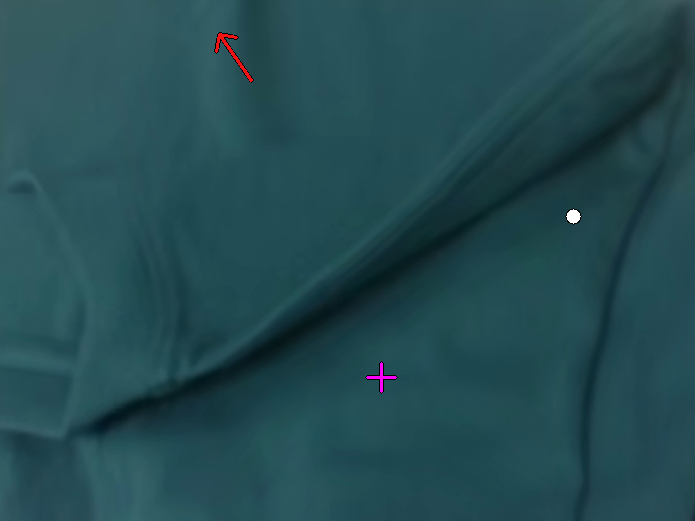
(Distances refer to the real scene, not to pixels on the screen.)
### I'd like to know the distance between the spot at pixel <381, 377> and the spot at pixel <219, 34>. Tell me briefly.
The distance is about 14.7 centimetres.

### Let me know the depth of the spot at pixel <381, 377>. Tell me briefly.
Close to 26.2 centimetres.

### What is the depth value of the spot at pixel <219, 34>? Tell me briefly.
The depth is 34.8 centimetres.

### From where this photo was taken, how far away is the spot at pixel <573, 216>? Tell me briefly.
Close to 26.3 centimetres.

